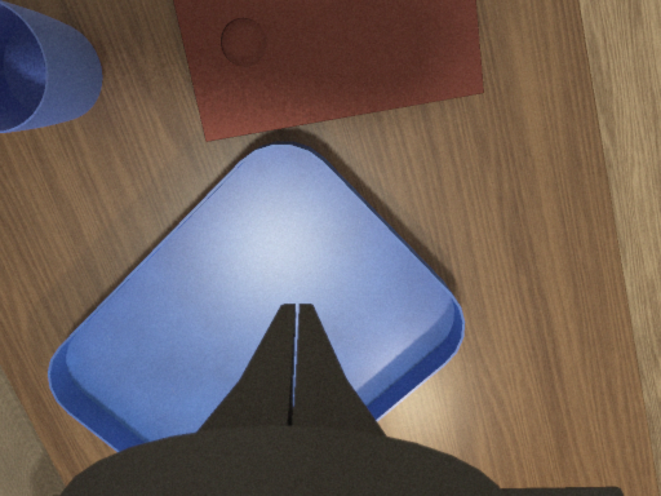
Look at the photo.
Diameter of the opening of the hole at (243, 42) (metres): 0.033
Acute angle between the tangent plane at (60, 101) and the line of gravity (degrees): 1
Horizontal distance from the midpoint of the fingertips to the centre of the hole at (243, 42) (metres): 0.101
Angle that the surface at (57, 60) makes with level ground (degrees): 90
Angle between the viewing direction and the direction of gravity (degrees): 16
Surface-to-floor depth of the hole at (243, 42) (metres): 0.005
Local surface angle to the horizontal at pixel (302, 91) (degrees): 0
